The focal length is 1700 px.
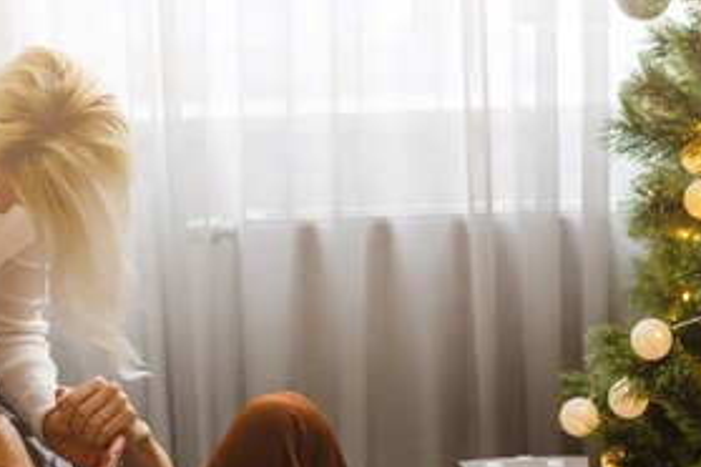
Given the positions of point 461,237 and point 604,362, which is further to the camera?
point 461,237

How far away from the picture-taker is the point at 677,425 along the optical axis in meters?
2.44

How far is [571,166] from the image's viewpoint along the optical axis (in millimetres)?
3042

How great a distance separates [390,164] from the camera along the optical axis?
2.99 meters

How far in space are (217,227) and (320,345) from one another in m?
0.28

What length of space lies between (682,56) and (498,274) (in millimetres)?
816

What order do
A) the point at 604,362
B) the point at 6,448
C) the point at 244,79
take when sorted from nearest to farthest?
the point at 6,448, the point at 604,362, the point at 244,79

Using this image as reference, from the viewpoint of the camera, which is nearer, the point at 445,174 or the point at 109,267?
the point at 109,267

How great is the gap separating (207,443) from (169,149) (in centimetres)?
52

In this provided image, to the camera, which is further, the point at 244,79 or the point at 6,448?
the point at 244,79

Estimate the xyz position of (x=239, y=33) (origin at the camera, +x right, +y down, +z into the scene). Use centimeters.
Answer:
(-19, -34, 290)

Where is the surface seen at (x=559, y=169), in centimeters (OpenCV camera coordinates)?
(37, -11, 299)

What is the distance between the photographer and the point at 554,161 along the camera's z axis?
2983mm

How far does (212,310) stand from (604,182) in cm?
72

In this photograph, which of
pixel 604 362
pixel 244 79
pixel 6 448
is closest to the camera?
pixel 6 448

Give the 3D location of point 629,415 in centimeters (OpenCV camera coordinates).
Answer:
(39, 26, 239)

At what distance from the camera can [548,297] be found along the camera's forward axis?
302cm

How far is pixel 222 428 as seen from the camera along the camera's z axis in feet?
9.92

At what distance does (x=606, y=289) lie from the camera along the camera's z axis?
303cm

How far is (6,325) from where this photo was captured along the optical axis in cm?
215

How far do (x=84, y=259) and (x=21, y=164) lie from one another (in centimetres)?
16

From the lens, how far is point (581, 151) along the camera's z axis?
3008mm

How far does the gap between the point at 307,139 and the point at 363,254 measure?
0.23m
